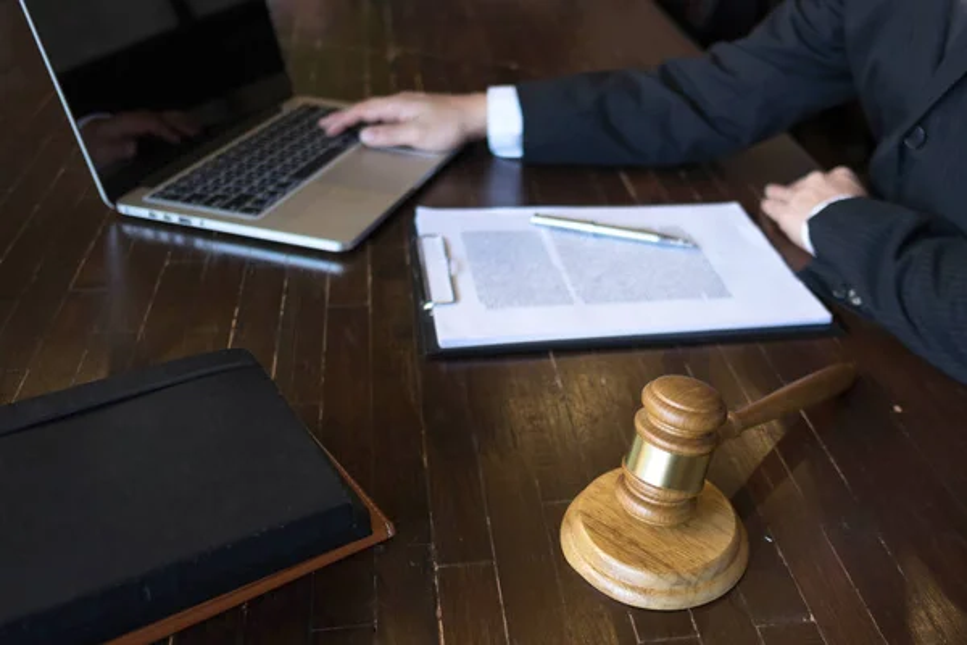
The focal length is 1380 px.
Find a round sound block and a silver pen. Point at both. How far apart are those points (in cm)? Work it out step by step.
Round sound block: at (655, 549), depth: about 79.8 cm
Silver pen: at (611, 231), depth: about 107.4 cm
Difference in the image plane: about 20.1 cm
Depth difference = 107.4 - 79.8 = 27.6 cm
Total distance = sqrt(difference in the image plane^2 + depth difference^2) = sqrt(20.1^2 + 27.6^2) = 34.1 cm
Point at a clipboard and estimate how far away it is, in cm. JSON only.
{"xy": [574, 345], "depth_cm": 95.2}
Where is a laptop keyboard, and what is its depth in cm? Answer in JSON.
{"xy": [260, 166], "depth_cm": 114.0}
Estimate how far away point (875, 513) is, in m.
0.848
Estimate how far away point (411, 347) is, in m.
0.952
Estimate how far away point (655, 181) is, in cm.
120.9
